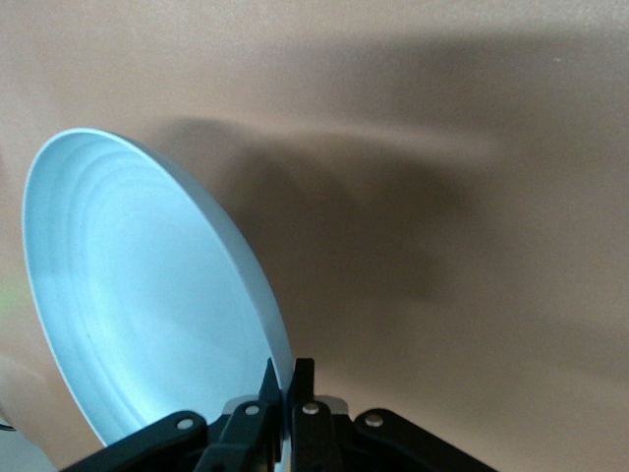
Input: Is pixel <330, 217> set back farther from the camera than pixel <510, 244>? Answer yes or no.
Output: yes
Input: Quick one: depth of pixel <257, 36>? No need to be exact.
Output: ~20 centimetres
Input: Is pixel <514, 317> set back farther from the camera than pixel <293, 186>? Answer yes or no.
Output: no
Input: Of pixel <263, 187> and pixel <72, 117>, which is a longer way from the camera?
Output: pixel <72, 117>
